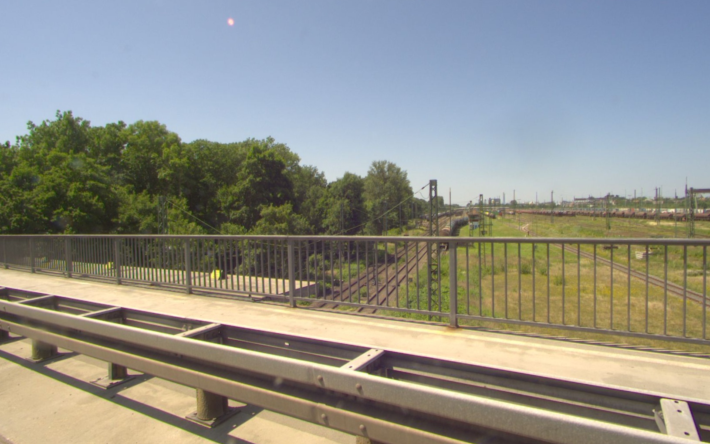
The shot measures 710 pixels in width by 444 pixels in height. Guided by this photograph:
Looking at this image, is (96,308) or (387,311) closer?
(96,308)

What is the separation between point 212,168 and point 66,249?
71.6 m

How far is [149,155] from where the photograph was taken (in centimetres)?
6546

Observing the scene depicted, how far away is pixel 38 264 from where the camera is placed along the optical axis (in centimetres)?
1111

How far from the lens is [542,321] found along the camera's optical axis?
1426 inches

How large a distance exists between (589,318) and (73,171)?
176ft

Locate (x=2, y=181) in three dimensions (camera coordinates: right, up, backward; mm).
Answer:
(-33626, 3766, -39845)

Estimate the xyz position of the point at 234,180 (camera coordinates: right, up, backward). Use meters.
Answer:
(-20.26, 6.68, -71.26)

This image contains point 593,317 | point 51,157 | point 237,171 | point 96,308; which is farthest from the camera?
point 237,171

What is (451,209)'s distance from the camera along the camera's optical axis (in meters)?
53.2

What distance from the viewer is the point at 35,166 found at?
41901 millimetres

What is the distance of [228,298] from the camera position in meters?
6.87

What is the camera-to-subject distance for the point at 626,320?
36033 mm

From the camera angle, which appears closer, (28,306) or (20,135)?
(28,306)

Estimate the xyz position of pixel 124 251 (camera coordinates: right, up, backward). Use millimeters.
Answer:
(-4587, -565, -8361)

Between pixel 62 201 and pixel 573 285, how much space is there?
2251 inches

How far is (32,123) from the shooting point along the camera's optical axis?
58.8 meters

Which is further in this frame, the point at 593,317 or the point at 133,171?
the point at 133,171

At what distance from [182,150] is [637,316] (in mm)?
62300

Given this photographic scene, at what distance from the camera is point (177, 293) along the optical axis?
751cm

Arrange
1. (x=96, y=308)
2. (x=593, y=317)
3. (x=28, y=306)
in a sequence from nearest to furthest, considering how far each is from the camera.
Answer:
(x=28, y=306) → (x=96, y=308) → (x=593, y=317)

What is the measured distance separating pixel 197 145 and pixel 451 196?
44.1 m

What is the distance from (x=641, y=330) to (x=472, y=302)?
41.3 feet
